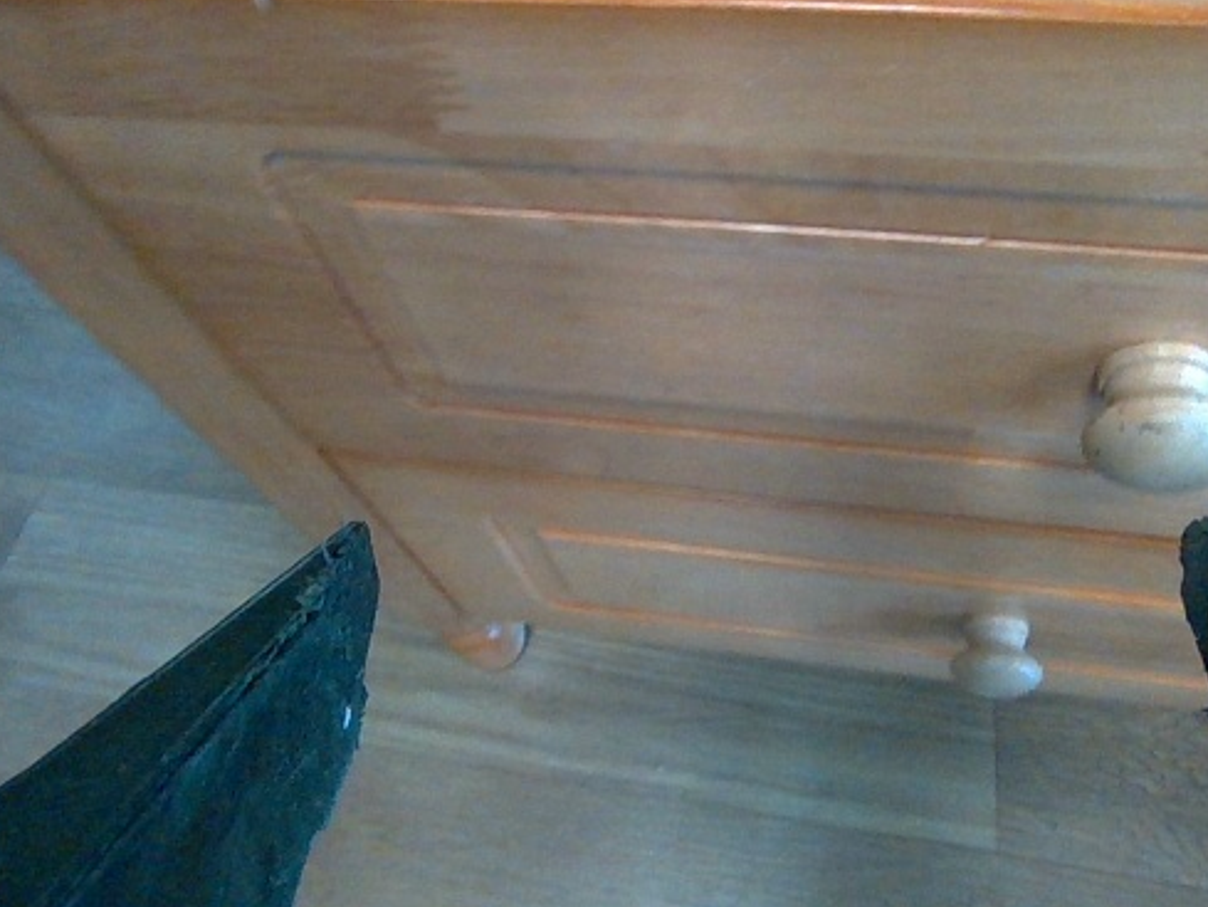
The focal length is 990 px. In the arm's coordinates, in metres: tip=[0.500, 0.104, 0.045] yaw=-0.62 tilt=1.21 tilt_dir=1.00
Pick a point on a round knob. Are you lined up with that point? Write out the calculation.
Round knob: at (1164, 438)
Where the gripper would land if lowered straight down: below the picture
Offset right in the picture ≈ 0.060 m
Offset up in the picture ≈ 0.034 m
Picture right, in the arm's axes = (cos(yaw), sin(yaw)) = (cos(-0.62), sin(-0.62)) = (0.814, -0.581)
Picture up, in the arm's axes = (-sin(yaw), cos(yaw)) = (0.581, 0.814)
Move = offset right × picture right + offset up × picture up = 0.060 × (0.814, -0.581) + 0.034 × (0.581, 0.814) = (0.069, -0.007) m
Target = tip + move = (0.500, 0.104) + (0.069, -0.007) = (0.569, 0.097) m
Distance to move = √(0.069² + (-0.007)²) = 0.069 m
Lined up (within 0.02 m)? 0.069 ≥ 0.02, so no
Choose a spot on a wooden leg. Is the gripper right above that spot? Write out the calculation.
Wooden leg: at (495, 643)
Where the gripper would land if lowered straight down: below the picture
Offset right in the picture ≈ -0.132 m
Offset up in the picture ≈ 0.123 m
Picture right, in the arm's axes = (cos(yaw), sin(yaw)) = (cos(-0.62), sin(-0.62)) = (0.814, -0.581)
Picture up, in the arm's axes = (-sin(yaw), cos(yaw)) = (0.581, 0.814)
Move = offset right × picture right + offset up × picture up = -0.132 × (0.814, -0.581) + 0.123 × (0.581, 0.814) = (-0.036, 0.177) m
Target = tip + move = (0.500, 0.104) + (-0.036, 0.177) = (0.464, 0.281) m
Distance to move = √((-0.036)² + 0.177²) = 0.181 m
Lined up (within 0.02 m)? 0.181 ≥ 0.02, so no
